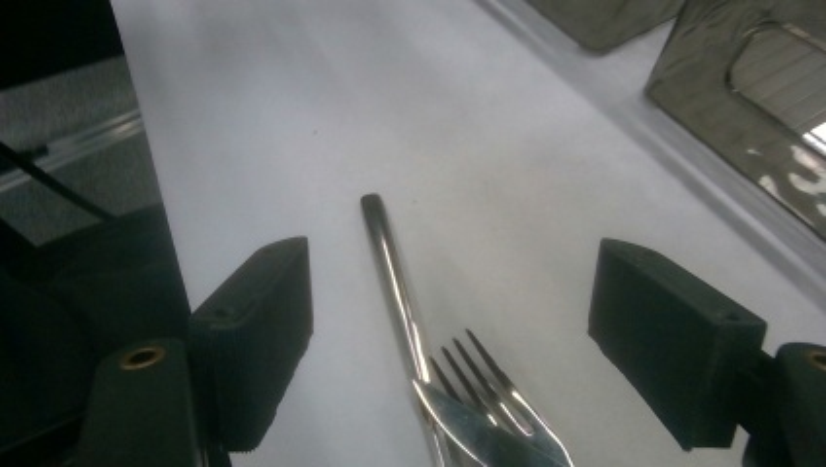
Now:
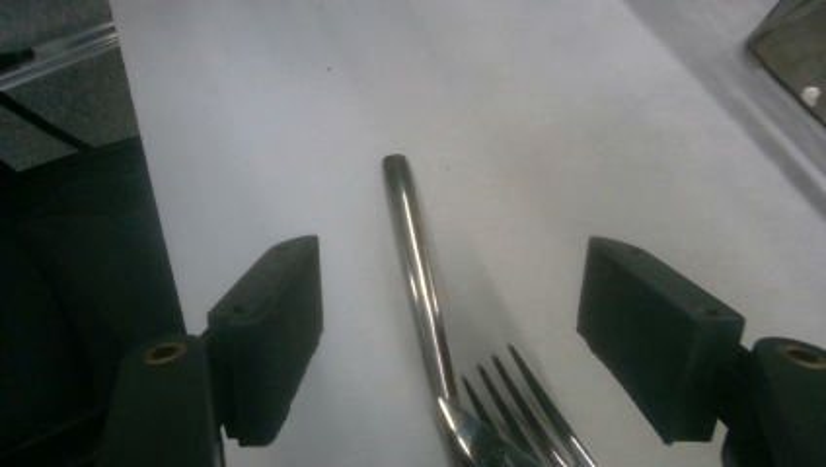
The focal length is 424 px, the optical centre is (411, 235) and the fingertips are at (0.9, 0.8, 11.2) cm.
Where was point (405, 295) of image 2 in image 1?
[384, 303]
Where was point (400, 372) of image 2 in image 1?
[380, 363]
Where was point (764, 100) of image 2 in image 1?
[663, 131]
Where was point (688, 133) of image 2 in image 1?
[606, 160]
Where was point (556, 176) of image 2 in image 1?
[503, 201]
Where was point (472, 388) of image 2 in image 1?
[438, 365]
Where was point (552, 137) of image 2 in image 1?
[497, 171]
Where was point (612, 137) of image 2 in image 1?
[546, 167]
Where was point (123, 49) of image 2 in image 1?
[146, 123]
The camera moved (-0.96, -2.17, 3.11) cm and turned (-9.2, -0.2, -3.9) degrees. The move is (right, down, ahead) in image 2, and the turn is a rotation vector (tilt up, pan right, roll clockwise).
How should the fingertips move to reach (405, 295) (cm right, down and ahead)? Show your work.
In image 1: (384, 303)
Lens distortion: small
Without the rotation = (384, 303) rotated by (9.2, 0.2, 3.9) degrees = (384, 232)
Shift in y = 232 - 295 = -63 px
Pixels from centre = 232 - 235 = -3 px
Depth = (focal length * move down - pixels from centre * move ahead) / shift = (424 * (-2.17) - (-3) * 3.11) / (-63) = (-920.08 - (-9.33)) / (-63) = -910.75 / (-63) = 14.5 cm
Right of the camera = (x - centre x) * depth / focal length = (405 - 411) * 14.5 / 424 = -0.2 cm
Down from the camera = (y - centre y) * depth / focal length = (295 - 235) * 14.5 / 424 = 2.1 cm
From the fingertips = (right, down, depth) - fingertips = (-0.2, 2.1, 14.5) - (0.9, 0.8, 11.2) = (-1.1, 1.3, 3.3) cm
Would closing now pinch that exact spot? no
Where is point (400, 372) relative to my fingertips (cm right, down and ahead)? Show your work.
In image 1: (380, 363)
Lens distortion: small
Without the rotation = (380, 363) rotated by (9.2, 0.2, 3.9) degrees = (376, 289)
Shift in y = 289 - 372 = -83 px
Pixels from centre = 289 - 235 = 54 px
Depth = (focal length * move down - pixels from centre * move ahead) / shift = (424 * (-2.17) - 54 * 3.11) / (-83) = (-920.08 - 167.94) / (-83) = -1088.02 / (-83) = 13.1 cm
Right of the camera = (x - centre x) * depth / focal length = (400 - 411) * 13.1 / 424 = -0.3 cm
Down from the camera = (y - centre y) * depth / focal length = (372 - 235) * 13.1 / 424 = 4.2 cm
From the fingertips = (right, down, depth) - fingertips = (-0.3, 4.2, 13.1) - (0.9, 0.8, 11.2) = (-1.2, 3.4, 1.9) cm
Would closing now pinch that exact spot? no
